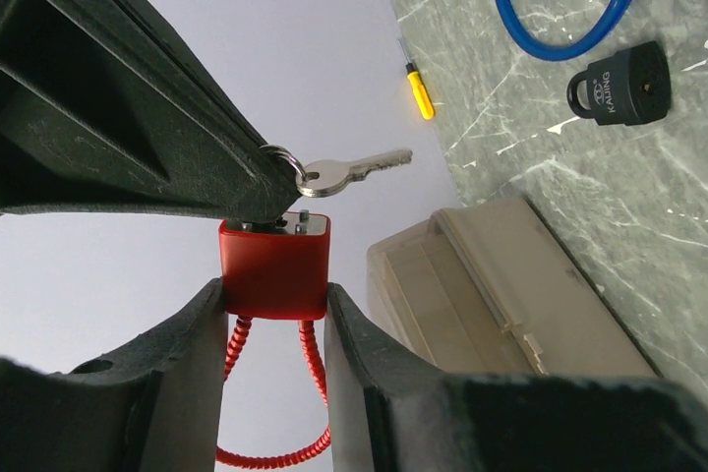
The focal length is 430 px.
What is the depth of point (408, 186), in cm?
72.8
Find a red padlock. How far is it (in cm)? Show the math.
Location: (274, 256)
Edge pixels: (222, 265), (327, 265)
Span in the image = 327 - 222 = 105 px
Actual span ≈ 3.2 cm
Distance from the camera = focal length × actual span / span in the image = 430 × 3.2 / 105 = 13.1 cm
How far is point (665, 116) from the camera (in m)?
0.31
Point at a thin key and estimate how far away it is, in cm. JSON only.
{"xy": [329, 174], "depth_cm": 11.8}
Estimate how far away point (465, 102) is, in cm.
59.6
